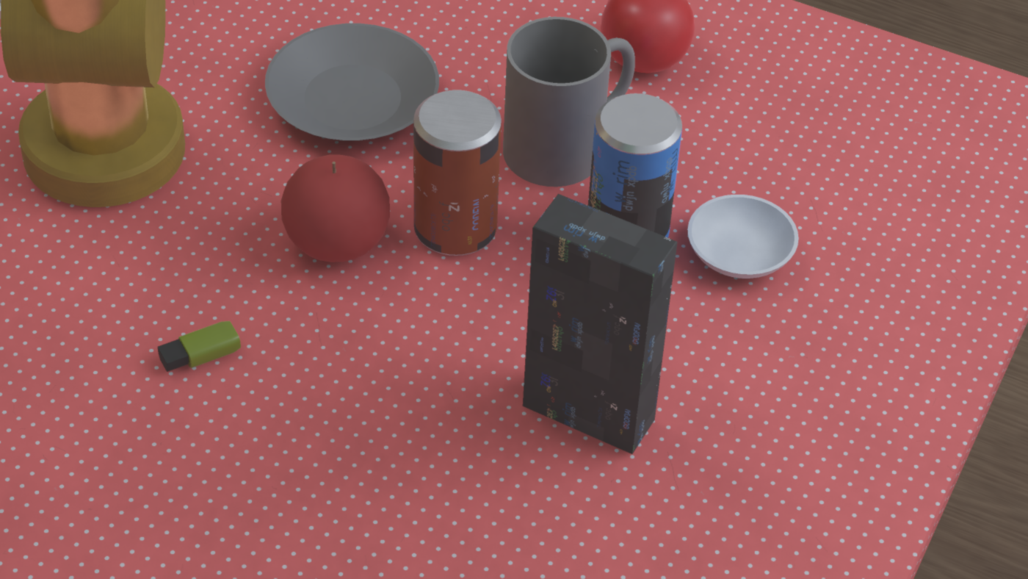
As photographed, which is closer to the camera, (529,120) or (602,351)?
(602,351)

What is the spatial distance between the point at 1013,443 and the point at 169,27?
1.156 metres

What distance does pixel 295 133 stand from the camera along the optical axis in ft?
5.930

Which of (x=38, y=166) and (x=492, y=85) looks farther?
(x=492, y=85)

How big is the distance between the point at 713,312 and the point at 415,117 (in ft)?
0.897

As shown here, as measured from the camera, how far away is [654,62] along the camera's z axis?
1.835 m

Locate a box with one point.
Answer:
[596,322]

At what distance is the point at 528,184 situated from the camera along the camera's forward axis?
177.6 centimetres

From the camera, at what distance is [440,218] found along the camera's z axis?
5.534ft

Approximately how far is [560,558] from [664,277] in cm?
21.3

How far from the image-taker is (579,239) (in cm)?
147.1

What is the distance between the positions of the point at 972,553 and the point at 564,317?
1051mm

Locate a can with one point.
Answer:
(456, 172)

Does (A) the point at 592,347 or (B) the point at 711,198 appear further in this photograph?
(B) the point at 711,198

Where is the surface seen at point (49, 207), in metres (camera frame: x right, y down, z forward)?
(-0.369, -0.065, 1.741)

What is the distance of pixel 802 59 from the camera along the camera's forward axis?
1.890 meters

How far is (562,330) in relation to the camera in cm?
153.5

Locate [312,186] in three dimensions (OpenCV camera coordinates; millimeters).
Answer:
(-153, -78, 1662)

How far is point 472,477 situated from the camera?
1.573m
